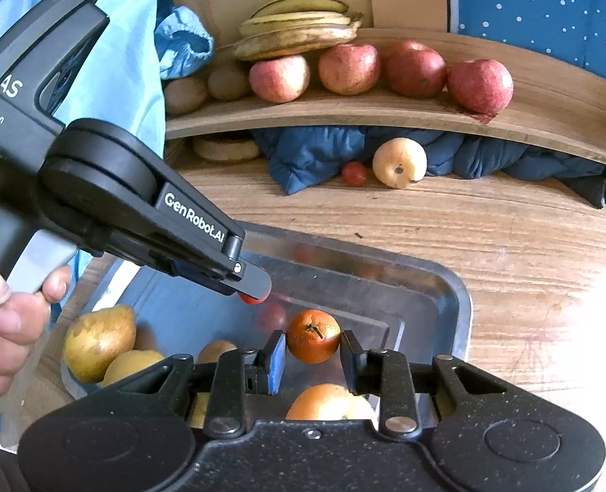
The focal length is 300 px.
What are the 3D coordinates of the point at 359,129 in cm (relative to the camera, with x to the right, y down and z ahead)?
(5.5, -11.6, 28.1)

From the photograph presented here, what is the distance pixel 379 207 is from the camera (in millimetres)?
270

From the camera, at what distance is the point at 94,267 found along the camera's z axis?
11.04 inches

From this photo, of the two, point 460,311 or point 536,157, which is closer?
point 460,311

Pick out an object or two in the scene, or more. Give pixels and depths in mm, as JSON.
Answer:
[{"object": "small orange mandarin", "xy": [314, 342], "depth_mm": 134}]

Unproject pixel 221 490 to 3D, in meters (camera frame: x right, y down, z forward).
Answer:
(-0.014, 0.039, 0.036)

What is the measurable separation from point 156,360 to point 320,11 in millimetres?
357

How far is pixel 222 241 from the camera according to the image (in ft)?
0.406

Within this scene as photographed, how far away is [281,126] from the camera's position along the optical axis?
0.958 ft

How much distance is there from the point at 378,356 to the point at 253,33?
333 mm

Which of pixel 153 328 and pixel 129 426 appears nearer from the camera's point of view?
pixel 129 426

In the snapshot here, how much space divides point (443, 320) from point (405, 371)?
4.89 inches

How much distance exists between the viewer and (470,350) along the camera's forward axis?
6.70 inches

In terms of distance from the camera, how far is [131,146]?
0.262 ft

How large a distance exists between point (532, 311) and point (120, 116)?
0.435 meters

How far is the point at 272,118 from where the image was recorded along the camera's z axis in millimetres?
287

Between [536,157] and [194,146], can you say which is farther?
[194,146]

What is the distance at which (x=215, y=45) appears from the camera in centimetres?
30.5
